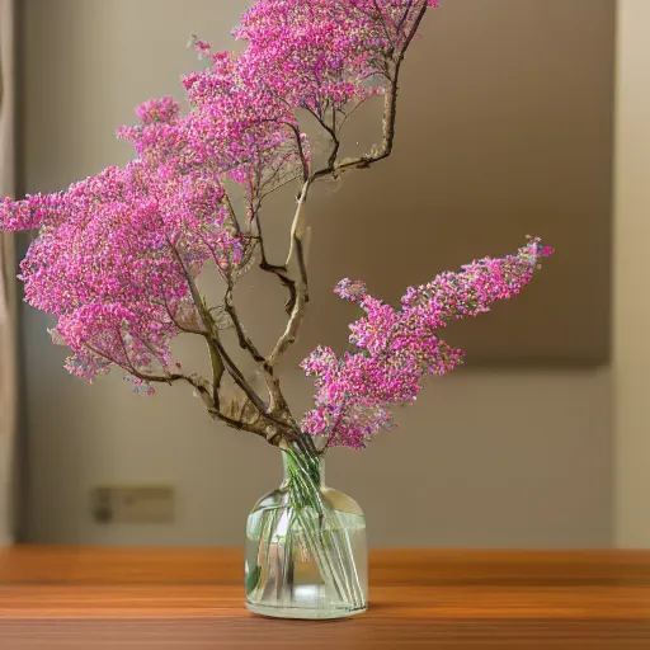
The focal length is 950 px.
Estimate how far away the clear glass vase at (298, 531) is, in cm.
105.6
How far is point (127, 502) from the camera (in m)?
1.575
